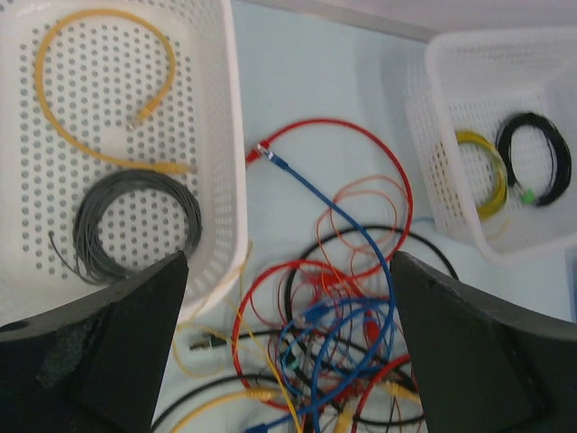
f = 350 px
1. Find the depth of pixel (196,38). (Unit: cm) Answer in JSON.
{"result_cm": 39}
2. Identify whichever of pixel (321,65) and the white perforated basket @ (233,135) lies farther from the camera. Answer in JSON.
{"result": "pixel (321,65)"}
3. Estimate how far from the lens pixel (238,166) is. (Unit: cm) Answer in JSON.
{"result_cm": 32}
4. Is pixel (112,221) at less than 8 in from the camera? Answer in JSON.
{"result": false}
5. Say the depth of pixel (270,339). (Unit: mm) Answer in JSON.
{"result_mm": 389}
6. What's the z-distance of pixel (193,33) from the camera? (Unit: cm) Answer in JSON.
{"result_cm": 39}
